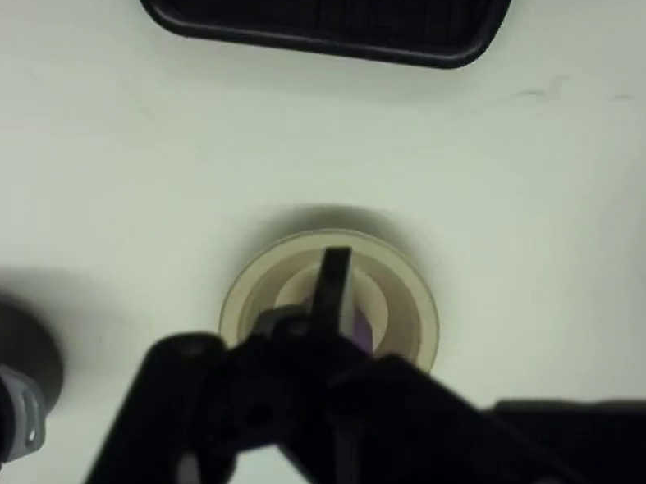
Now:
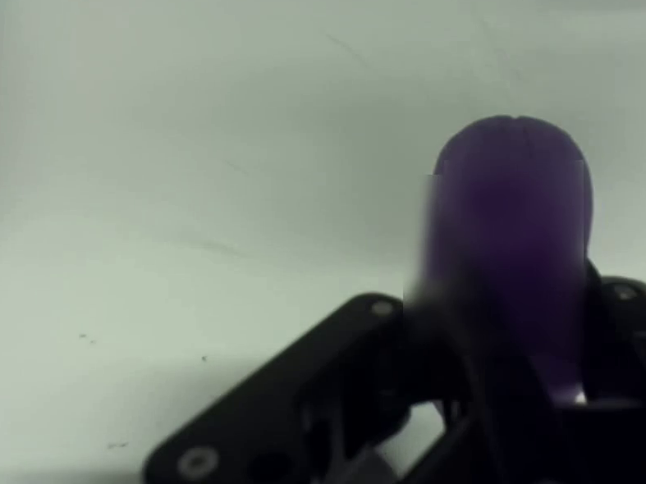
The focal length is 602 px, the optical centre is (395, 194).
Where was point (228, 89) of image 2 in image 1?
out of view
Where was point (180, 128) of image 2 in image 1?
out of view
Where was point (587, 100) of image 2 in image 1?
[185, 129]
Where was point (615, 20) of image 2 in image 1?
[204, 86]
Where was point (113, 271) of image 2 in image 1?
out of view
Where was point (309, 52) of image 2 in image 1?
[11, 76]
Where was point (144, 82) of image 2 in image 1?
out of view
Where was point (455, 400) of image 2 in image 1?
on the gripper
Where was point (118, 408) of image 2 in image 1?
out of view
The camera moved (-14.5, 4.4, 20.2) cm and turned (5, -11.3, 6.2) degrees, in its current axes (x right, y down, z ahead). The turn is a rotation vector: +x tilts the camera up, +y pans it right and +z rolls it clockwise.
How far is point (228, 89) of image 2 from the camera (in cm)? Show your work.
Same point in image 1: out of view, so can't triangulate
Estimated depth ≈ 26.8 cm
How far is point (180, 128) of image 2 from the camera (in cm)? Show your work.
Same point in image 1: out of view, so can't triangulate
Estimated depth ≈ 27.1 cm
